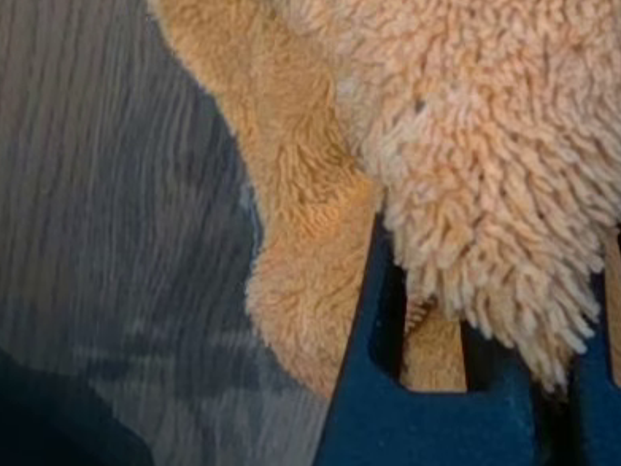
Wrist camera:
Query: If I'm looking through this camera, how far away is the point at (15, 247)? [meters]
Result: The depth is 0.526 meters.
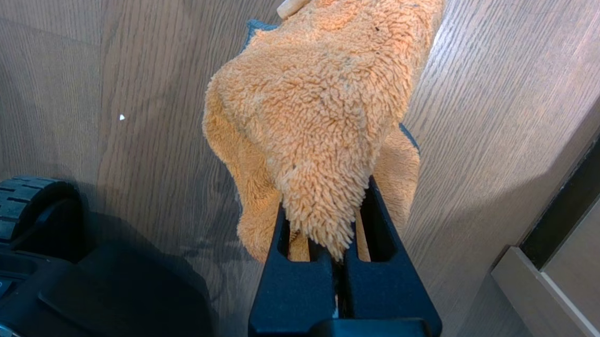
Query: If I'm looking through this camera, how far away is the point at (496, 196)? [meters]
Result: The depth is 0.447 meters.
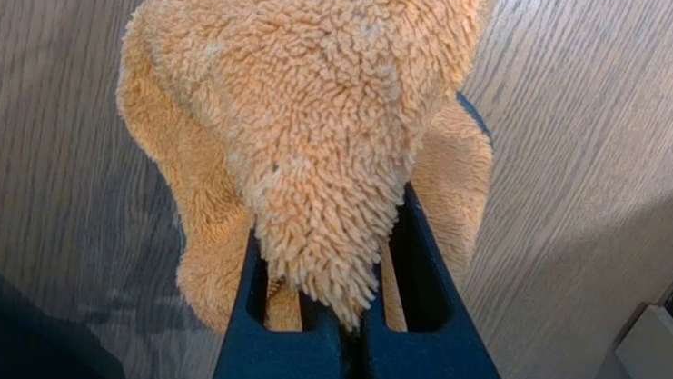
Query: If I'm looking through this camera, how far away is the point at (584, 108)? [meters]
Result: The depth is 0.425 meters.
